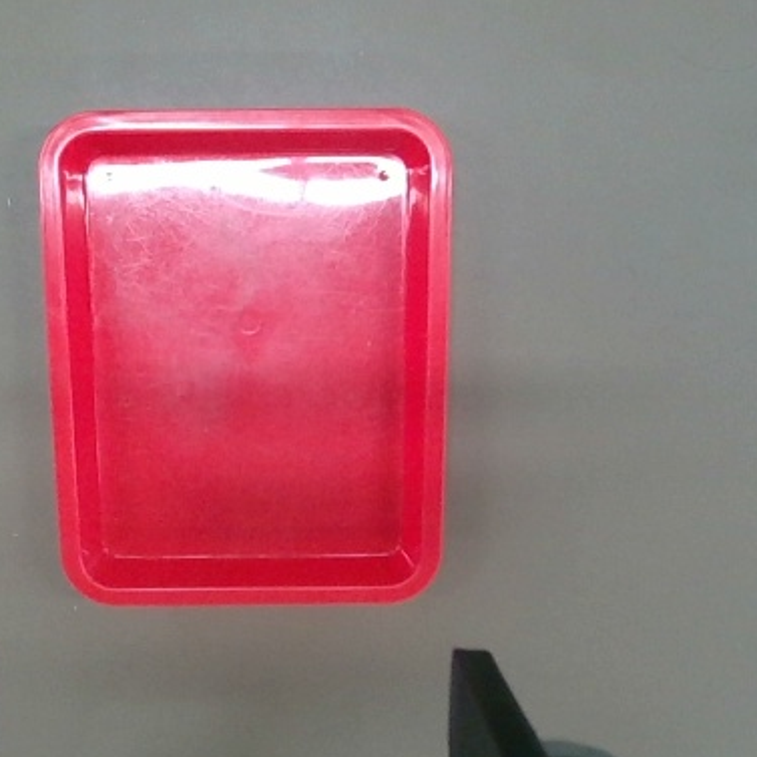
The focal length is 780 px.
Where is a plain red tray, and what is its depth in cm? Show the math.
Location: (245, 358)
Edge pixels: (244, 112), (249, 604)
Size in pixels = √((249 − 244)² + (604 − 112)²) = 492 px
True size ≈ 33.3 cm
Distance = focal length × true size ÷ size in pixels = 780 × 33.3 ÷ 492 = 52.8 cm
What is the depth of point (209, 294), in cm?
53.8
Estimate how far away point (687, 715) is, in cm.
59.1
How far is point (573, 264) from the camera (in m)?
0.54
